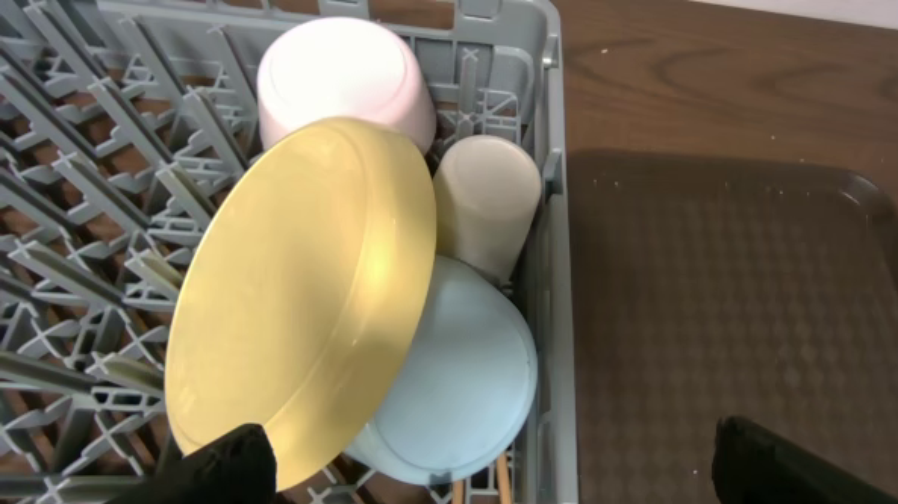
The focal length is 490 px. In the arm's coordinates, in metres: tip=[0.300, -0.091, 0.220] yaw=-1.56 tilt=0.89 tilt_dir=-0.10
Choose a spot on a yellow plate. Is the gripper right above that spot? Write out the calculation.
Yellow plate: pixel (303, 295)
Spot straight below the gripper: (440, 475)
Error right in the picture ≈ -0.060 m
Error up in the picture ≈ 0.064 m
Picture right, in the arm's axes = (cos(yaw), sin(yaw)) = (cos(-1.56), sin(-1.56)) = (0.011, -1.000)
Picture up, in the arm's axes = (-sin(yaw), cos(yaw)) = (1.000, 0.011)
Move = error right × picture right + error up × picture up = -0.060 × (0.011, -1.000) + 0.064 × (1.000, 0.011) = (0.063, 0.061) m
Goal = tip + move = (0.300, -0.091) + (0.063, 0.061) = (0.363, -0.030) m
Distance to move = √(0.063² + 0.061²) = 0.088 m
Lined up (within 0.02 m)? 0.088 ≥ 0.02, so no
